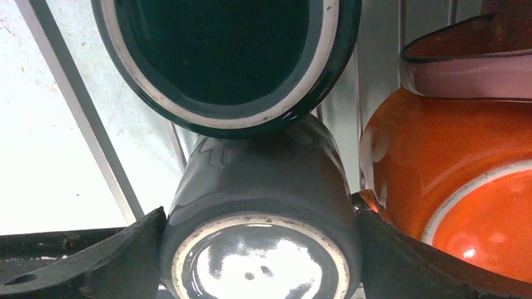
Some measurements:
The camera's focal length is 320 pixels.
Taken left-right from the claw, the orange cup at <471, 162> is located 7.1cm to the right.
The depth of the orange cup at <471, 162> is 10.9cm.
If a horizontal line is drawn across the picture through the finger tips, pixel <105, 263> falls below it.
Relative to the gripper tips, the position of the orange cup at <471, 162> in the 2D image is higher.
